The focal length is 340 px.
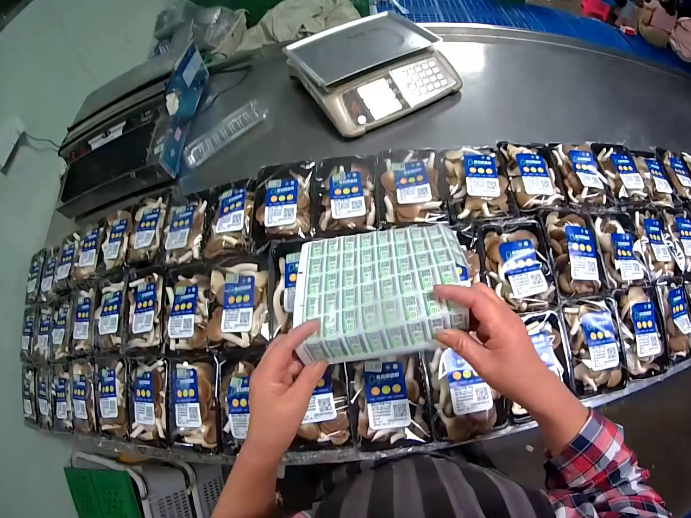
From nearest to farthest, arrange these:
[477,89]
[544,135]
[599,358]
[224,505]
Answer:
[224,505]
[599,358]
[544,135]
[477,89]

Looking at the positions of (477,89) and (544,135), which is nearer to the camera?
(544,135)

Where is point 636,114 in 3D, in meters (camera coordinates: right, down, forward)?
(0.819, -0.462, 0.638)

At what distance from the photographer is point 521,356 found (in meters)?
0.25

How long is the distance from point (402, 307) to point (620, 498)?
0.971 feet

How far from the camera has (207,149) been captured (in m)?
0.78

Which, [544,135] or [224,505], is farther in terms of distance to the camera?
[544,135]

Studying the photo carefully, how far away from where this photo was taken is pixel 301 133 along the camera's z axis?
0.74 metres

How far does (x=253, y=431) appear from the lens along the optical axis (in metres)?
0.28

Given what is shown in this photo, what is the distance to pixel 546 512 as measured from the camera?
16.7 cm

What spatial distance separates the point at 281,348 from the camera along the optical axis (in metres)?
0.30

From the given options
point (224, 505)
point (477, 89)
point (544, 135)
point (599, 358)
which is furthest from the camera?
point (477, 89)

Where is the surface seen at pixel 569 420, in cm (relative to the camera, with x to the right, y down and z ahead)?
(20.4, 15.3, 23.4)

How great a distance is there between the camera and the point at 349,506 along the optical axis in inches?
8.67

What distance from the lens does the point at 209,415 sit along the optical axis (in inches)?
19.30

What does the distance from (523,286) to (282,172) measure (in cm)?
49.3

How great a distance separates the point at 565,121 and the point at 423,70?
36.8 cm

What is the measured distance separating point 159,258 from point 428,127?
64.8 cm

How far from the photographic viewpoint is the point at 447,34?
0.82 m

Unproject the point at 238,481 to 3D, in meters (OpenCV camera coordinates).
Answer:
(-0.119, 0.214, 0.268)

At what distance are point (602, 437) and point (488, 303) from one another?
0.19 m

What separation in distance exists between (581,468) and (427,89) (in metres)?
0.78

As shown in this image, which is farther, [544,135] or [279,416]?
[544,135]
